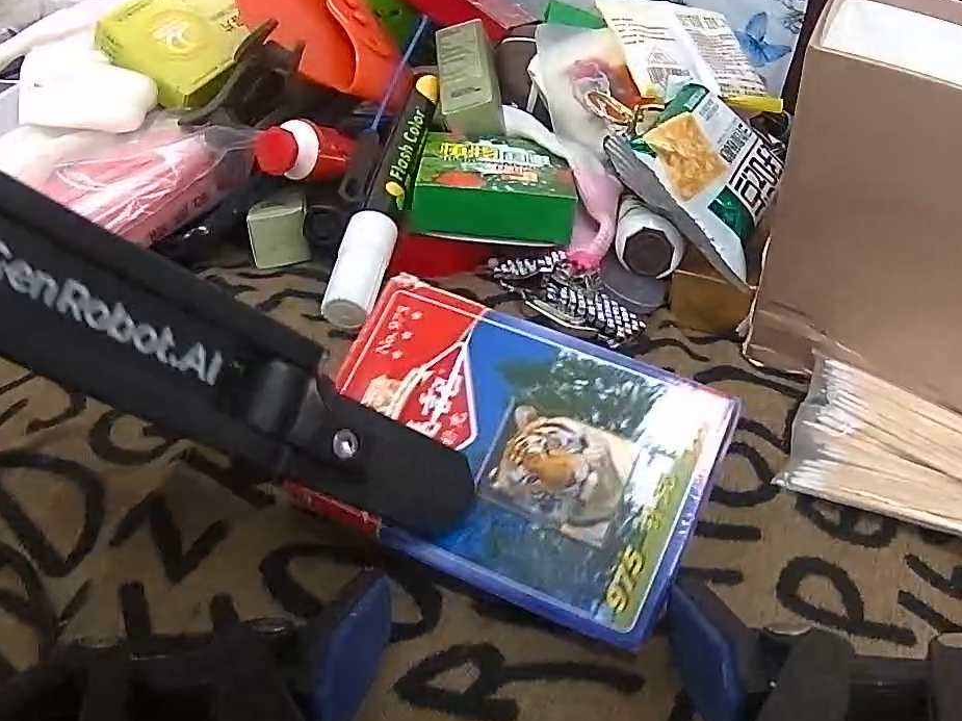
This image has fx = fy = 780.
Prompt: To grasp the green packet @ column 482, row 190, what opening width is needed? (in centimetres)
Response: 5.8 cm.

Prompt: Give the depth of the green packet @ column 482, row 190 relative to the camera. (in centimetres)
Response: 26.6 cm.

